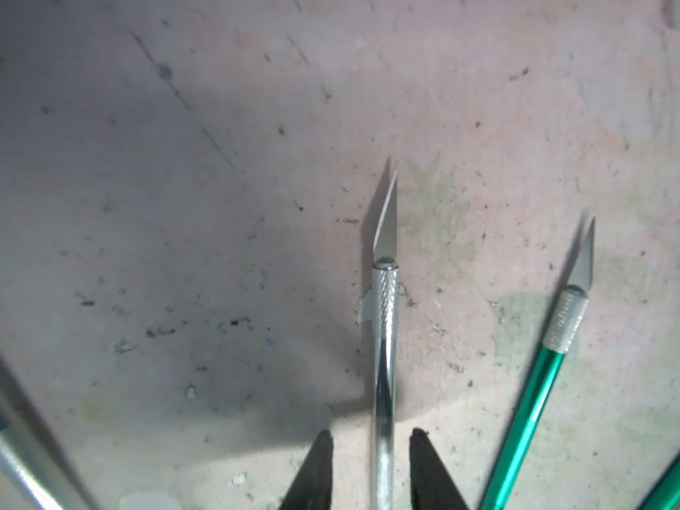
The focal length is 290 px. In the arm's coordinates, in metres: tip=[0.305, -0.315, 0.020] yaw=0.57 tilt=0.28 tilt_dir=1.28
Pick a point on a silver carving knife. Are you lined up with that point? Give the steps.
Silver carving knife: pixel (385, 353)
Spot straight below the gripper: (370, 428)
Gap right in the picture ≈ 0.005 m
Gap up in the picture ≈ 0.026 m
Picture right, in the arm's axes = (cos(yaw), sin(yaw)) = (cos(0.57), sin(0.57)) = (0.842, 0.540)
Picture up, in the arm's axes = (-sin(yaw), cos(yaw)) = (-0.540, 0.842)
Move = gap right × picture right + gap up × picture up = 0.005 × (0.842, 0.540) + 0.026 × (-0.540, 0.842) = (-0.010, 0.025) m
Goal = tip + move = (0.305, -0.315) + (-0.010, 0.025) = (0.295, -0.290) m
Length of the move = √((-0.010)² + 0.025²) = 0.027 m
Lined up (within 0.02 m)? 0.027 ≥ 0.02, so no
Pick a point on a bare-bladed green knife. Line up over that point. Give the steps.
Bare-bladed green knife: pixel (542, 387)
Spot straight below the gripper: (370, 428)
Gap right in the picture ≈ 0.063 m
Gap up in the picture ≈ 0.009 m
Picture right, in the arm's axes = (cos(yaw), sin(yaw)) = (cos(0.57), sin(0.57)) = (0.842, 0.540)
Picture up, in the arm's axes = (-sin(yaw), cos(yaw)) = (-0.540, 0.842)
Move = gap right × picture right + gap up × picture up = 0.063 × (0.842, 0.540) + 0.009 × (-0.540, 0.842) = (0.048, 0.042) m
Goal = tip + move = (0.305, -0.315) + (0.048, 0.042) = (0.353, -0.273) m
Length of the move = √(0.048² + 0.042²) = 0.064 m
Lined up to begin with (within 0.02 m)? 0.064 ≥ 0.02, so no
